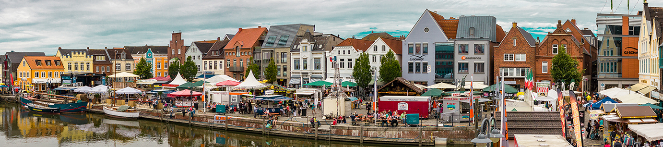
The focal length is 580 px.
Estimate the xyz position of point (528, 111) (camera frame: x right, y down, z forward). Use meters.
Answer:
(8.01, 1.55, 23.27)

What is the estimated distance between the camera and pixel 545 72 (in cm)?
5680

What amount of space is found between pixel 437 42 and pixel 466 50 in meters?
3.23

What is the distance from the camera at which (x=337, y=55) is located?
67040 mm

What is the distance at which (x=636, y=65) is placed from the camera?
54.1 meters

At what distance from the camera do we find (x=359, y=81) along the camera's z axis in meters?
59.0

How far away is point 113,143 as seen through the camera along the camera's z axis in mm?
37496

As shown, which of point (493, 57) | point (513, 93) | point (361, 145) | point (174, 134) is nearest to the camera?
point (361, 145)

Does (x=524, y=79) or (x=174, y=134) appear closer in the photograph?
(x=174, y=134)

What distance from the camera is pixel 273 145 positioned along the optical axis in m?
35.2

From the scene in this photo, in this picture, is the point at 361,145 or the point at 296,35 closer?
the point at 361,145

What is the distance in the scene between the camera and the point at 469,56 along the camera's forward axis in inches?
2374

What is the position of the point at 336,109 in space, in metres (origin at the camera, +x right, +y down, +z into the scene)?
(0.31, 2.37, 38.28)

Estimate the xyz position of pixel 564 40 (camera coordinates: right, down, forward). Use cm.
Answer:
(2268, -324, 5562)

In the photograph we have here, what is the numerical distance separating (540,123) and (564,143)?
198 inches

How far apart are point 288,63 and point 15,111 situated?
30.8 metres

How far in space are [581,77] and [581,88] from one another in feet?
21.7

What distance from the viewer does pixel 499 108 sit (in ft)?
113

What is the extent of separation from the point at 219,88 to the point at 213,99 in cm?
1071

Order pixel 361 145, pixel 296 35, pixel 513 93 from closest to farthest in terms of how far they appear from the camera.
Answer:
pixel 361 145 < pixel 513 93 < pixel 296 35

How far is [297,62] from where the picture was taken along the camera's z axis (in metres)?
71.2

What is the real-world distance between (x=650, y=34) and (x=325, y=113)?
914 inches

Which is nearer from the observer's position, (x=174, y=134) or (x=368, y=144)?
(x=368, y=144)
